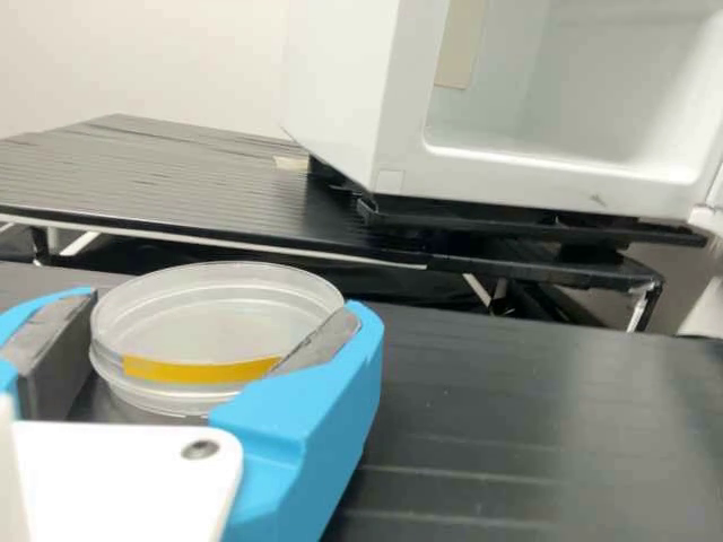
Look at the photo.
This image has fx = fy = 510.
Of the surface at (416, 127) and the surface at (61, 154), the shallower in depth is the surface at (416, 127).
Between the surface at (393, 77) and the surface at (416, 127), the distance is 1.6 inches.
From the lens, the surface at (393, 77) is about 14.2 inches away.
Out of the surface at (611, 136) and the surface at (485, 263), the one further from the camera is the surface at (611, 136).
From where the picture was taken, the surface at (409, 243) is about 17.0 inches away.
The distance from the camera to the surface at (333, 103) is 18.5 inches.
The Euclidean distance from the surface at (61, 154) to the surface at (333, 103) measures 11.5 inches.
